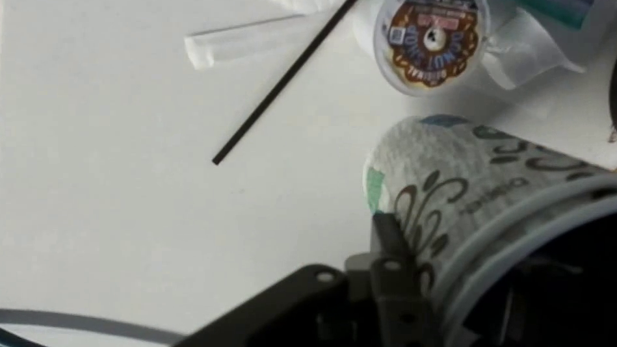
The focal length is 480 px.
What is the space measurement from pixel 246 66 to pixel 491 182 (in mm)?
131

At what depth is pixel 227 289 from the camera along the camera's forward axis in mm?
281

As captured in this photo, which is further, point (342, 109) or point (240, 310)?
point (342, 109)

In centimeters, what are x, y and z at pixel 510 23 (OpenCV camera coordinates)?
(9.6, -7.1, 22.9)

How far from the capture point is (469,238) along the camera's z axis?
118 millimetres

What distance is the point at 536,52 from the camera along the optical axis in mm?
227

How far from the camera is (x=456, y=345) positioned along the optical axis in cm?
10.9

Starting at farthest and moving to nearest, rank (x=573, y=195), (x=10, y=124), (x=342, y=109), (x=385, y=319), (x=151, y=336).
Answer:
(x=151, y=336) → (x=342, y=109) → (x=10, y=124) → (x=573, y=195) → (x=385, y=319)

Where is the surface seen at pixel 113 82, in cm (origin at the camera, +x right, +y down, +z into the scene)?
(-8.5, -4.0, 21.2)

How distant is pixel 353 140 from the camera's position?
10.11 inches

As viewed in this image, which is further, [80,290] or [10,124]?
[80,290]

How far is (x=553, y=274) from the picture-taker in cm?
11.9

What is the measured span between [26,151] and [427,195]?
0.582ft

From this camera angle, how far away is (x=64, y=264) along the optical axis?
245 mm

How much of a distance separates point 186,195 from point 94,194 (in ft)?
0.142

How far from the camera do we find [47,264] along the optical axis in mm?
243

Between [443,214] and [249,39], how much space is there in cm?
12.8

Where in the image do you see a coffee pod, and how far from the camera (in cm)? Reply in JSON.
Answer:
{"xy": [431, 32], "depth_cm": 18.9}
